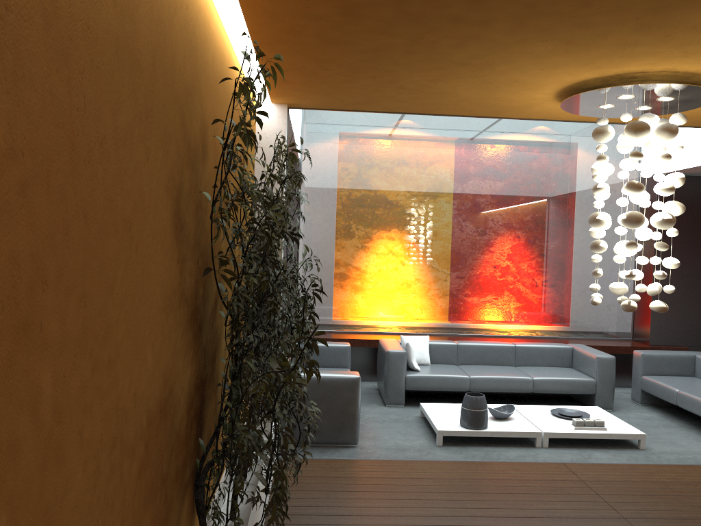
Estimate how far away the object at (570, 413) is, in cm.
638.2
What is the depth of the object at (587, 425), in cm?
593.2
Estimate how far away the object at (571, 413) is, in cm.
638.2
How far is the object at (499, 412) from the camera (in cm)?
619.1
